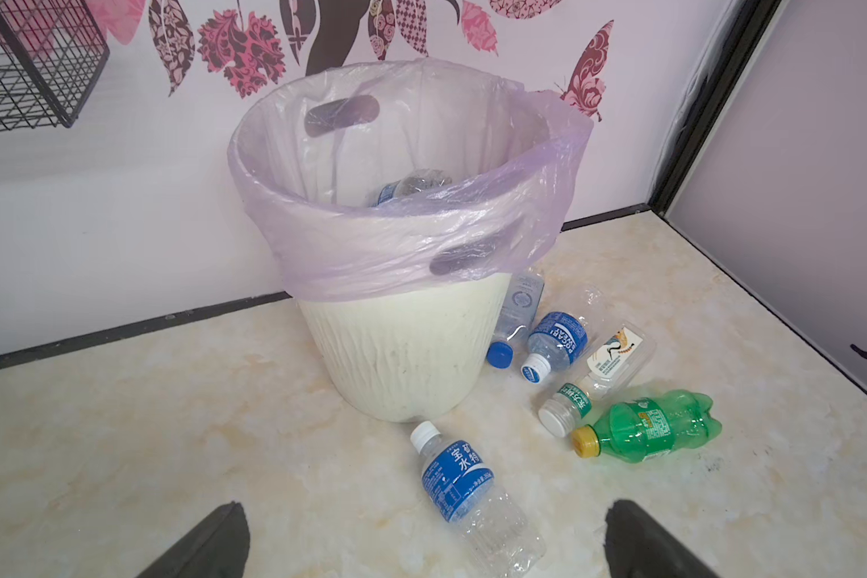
- lateral correction for the yellow-capped green bottle @ (645, 428): Right
- the bottle cap @ (536, 369) ahead of fingertips along the gripper's axis: 32.5 cm
- finger-to-blue-capped bottle @ (558, 340) gap: 41.8 cm
- the bottle cap @ (536, 369) L/R of the gripper: Right
- end effector advance needed to reach the yellow-capped green bottle @ (645, 428): 24.5 cm
